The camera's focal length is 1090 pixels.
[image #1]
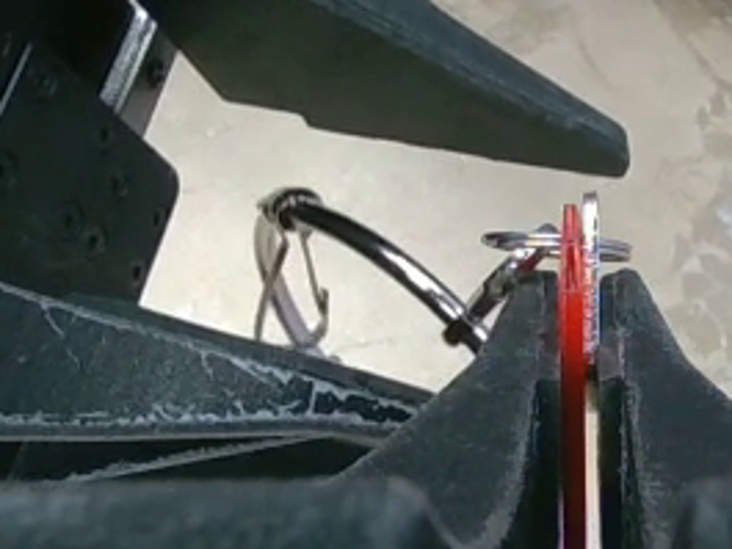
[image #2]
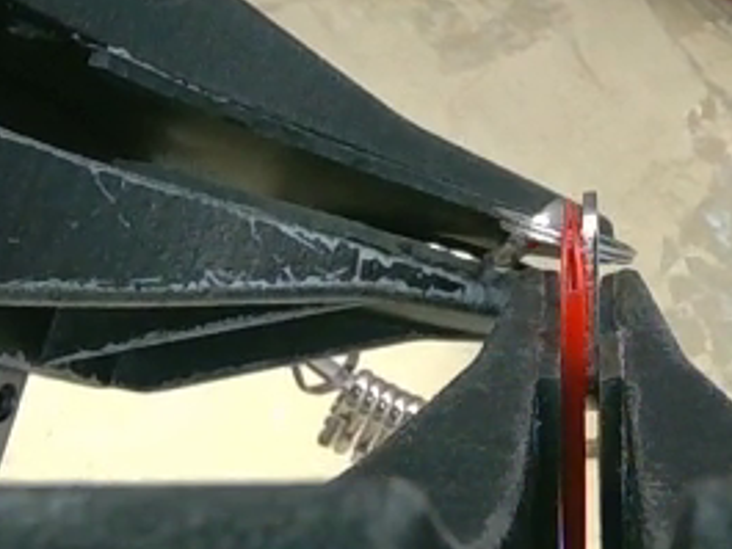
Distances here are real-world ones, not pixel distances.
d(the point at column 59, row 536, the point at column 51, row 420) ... 461 mm.
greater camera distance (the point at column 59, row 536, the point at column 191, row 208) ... The point at column 191, row 208.
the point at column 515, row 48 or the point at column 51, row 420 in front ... The point at column 51, row 420.
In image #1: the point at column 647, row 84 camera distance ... 563 mm.
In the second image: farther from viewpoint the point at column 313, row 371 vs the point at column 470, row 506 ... The point at column 313, row 371.
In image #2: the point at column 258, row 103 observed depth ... 136 mm.
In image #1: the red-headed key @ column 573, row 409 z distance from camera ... 97 mm.
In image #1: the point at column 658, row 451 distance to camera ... 83 mm.
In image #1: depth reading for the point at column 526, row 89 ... 167 mm.
